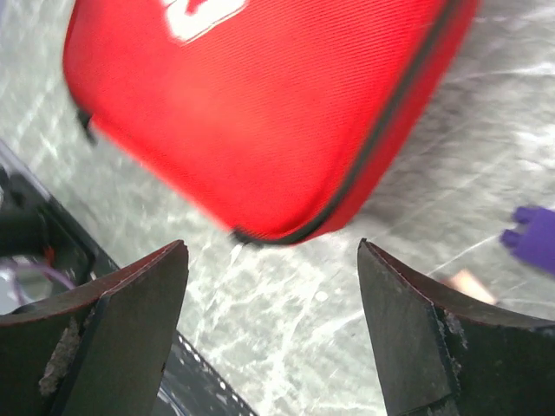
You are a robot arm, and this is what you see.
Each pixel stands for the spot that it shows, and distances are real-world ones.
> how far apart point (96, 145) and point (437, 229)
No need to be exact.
approximately 38 centimeters
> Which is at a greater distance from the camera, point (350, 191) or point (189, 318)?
point (189, 318)
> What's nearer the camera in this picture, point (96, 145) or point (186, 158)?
point (186, 158)
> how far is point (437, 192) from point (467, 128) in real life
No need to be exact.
approximately 5 centimeters
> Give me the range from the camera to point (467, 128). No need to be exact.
approximately 23 centimeters
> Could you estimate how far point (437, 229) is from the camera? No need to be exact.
approximately 24 centimeters
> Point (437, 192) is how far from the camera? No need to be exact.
approximately 24 centimeters
